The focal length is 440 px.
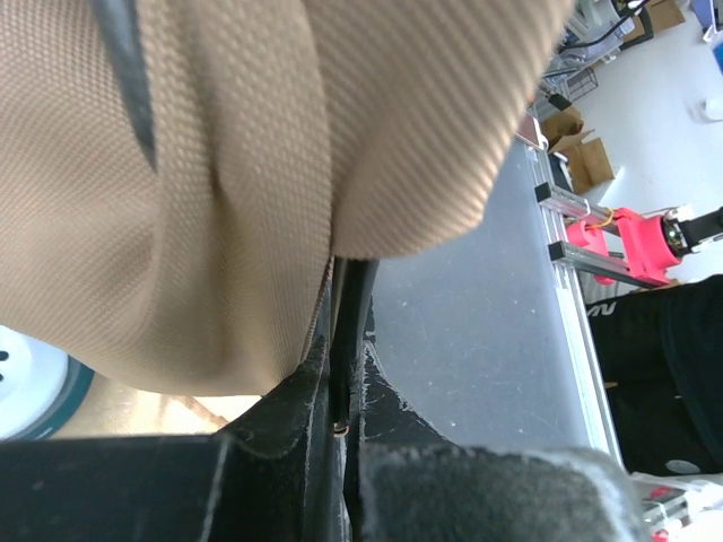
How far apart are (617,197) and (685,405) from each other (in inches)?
69.65

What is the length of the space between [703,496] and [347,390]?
3.097ft

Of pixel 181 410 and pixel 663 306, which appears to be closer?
pixel 181 410

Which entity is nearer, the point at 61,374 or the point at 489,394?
the point at 61,374

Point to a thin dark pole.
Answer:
(353, 305)

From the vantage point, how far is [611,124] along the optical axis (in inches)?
95.32

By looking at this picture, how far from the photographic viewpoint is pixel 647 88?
230.8 centimetres

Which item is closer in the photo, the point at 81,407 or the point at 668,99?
the point at 81,407

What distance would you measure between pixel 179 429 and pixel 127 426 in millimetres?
35

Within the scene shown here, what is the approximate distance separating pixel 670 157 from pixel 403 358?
2.348 metres

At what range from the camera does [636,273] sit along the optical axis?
0.868m

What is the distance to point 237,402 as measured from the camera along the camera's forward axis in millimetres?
348

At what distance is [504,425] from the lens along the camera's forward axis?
1.760 feet

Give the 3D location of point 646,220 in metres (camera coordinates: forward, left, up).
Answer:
(0.888, -0.566, 0.110)

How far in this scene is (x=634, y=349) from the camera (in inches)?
37.25

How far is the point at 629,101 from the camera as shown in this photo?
2.368 metres

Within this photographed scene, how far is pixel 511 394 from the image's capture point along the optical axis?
56.3cm

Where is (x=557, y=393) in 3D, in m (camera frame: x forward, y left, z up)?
(0.631, -0.272, -0.172)
